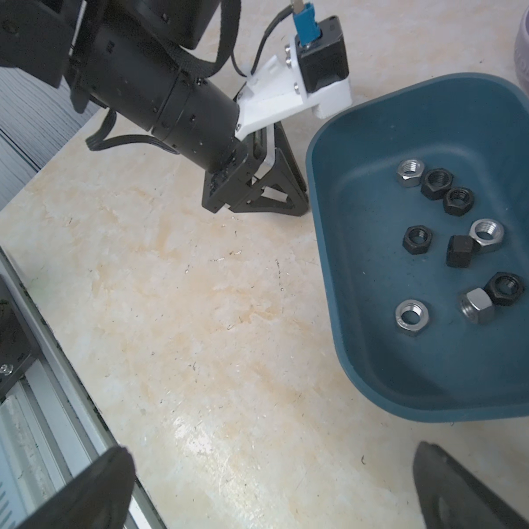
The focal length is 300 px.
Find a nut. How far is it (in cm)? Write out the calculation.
Pixel: (460, 250)
Opposite edges: (458, 267), (463, 235)
Span in pixels = √((463 − 458)² + (267 − 235)²) = 32 px
Actual span ≈ 2.4 cm
Depth = focal length × actual span / span in pixels = 300 × 2.4 / 32 = 22.5 cm
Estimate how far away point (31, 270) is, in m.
0.429
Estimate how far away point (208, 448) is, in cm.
25.1
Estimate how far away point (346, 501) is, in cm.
20.6
